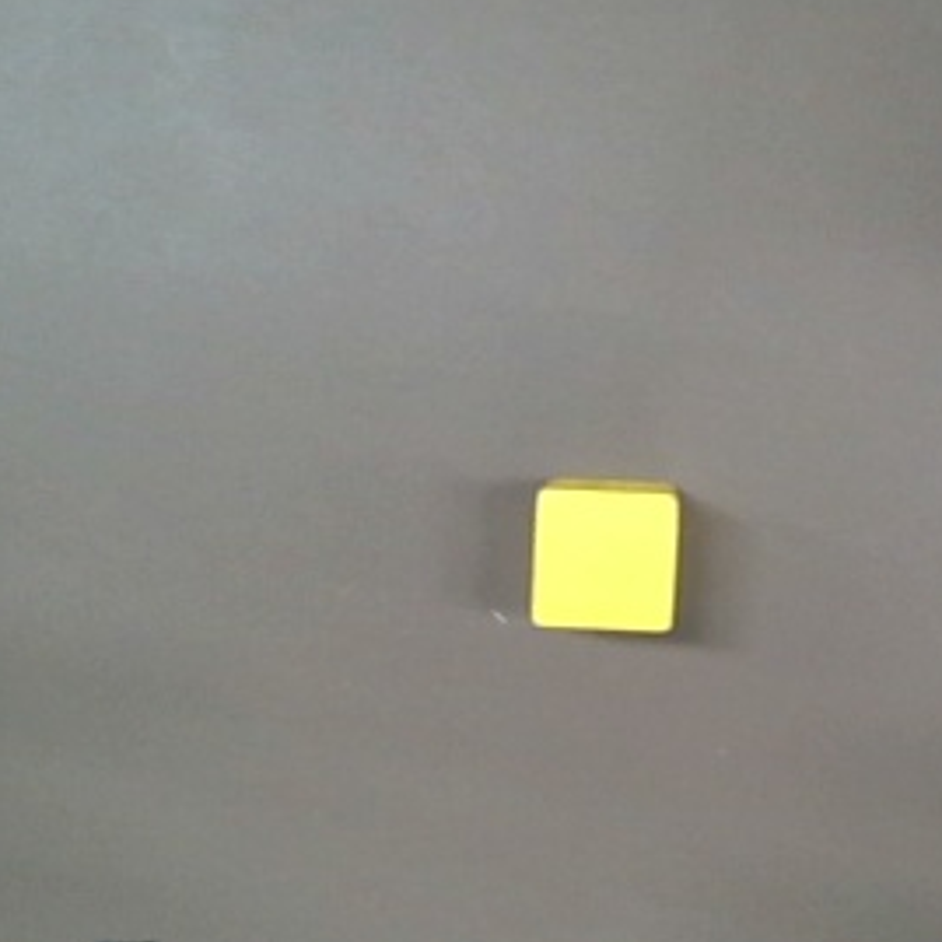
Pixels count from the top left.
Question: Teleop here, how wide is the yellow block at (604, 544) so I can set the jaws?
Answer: 4.9 cm

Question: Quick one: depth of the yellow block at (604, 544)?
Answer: 45.9 cm

